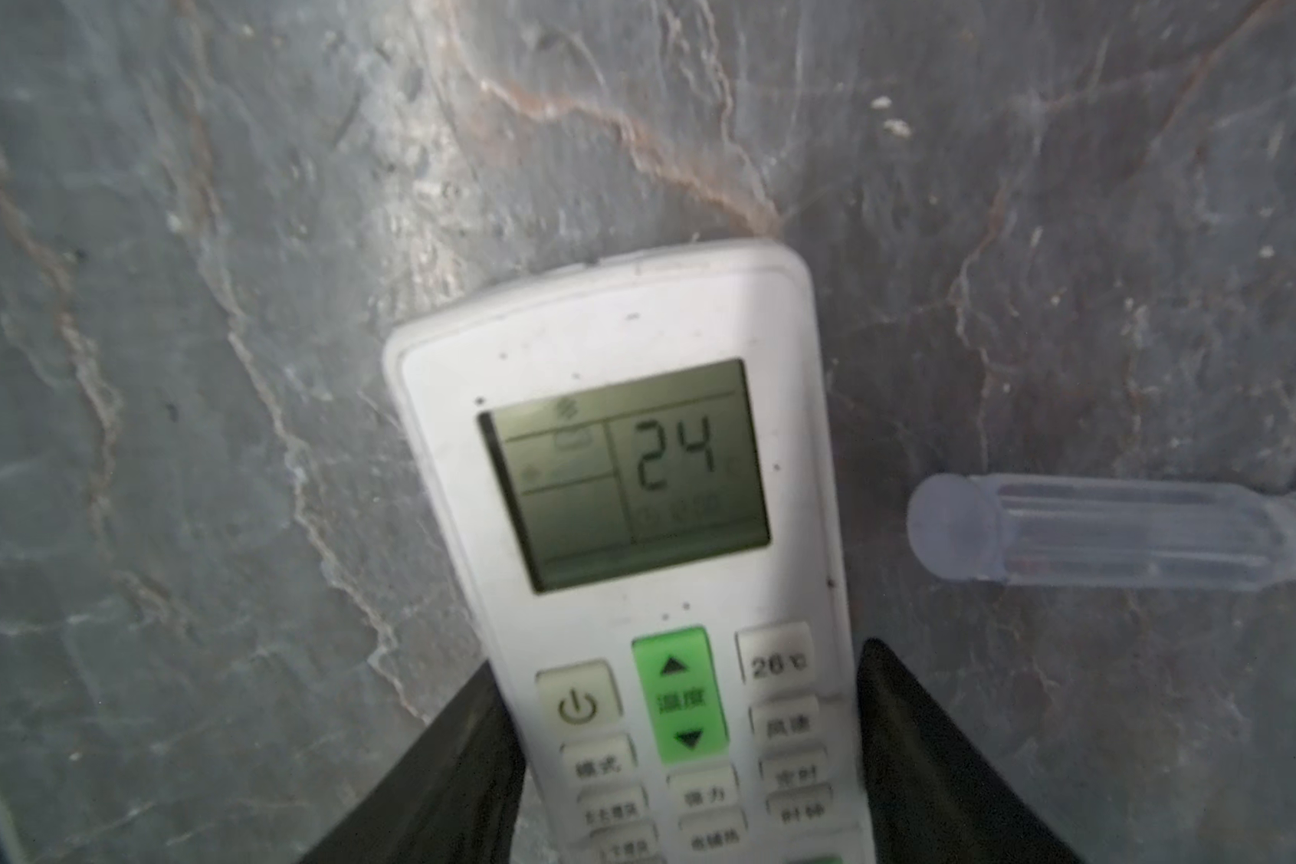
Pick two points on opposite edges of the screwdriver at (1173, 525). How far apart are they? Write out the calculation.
Actual span ≈ 1.9 cm
Edges: (1171, 588), (1175, 481)
Span in pixels = √((1175 − 1171)² + (588 − 481)²) = 107 px
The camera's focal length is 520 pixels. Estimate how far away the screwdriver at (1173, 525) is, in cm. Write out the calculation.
Distance from the camera = focal length × actual span ÷ span in pixels = 520 × 1.9 ÷ 107 = 9.2 cm
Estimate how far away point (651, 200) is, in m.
0.075
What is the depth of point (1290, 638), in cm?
10.6
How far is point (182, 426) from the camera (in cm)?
8.1
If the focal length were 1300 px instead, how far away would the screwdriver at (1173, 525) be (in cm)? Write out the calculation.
Distance from the camera = focal length × actual span ÷ span in pixels = 1300 × 1.9 ÷ 107 = 23.1 cm
